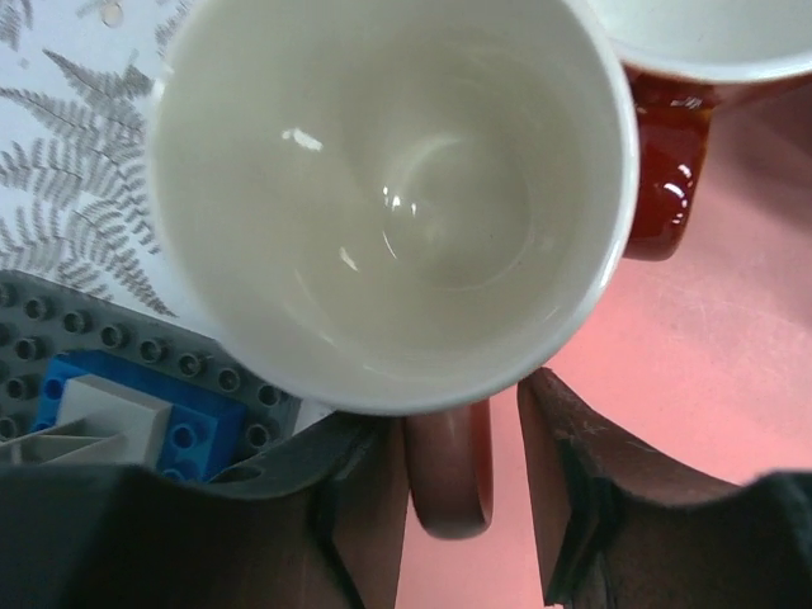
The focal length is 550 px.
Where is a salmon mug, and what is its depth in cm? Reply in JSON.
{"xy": [393, 190], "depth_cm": 17.0}
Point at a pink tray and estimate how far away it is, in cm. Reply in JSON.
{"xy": [761, 355], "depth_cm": 18.2}
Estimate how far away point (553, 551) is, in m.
0.096
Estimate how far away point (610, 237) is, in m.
0.084
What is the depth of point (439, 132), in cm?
16.2
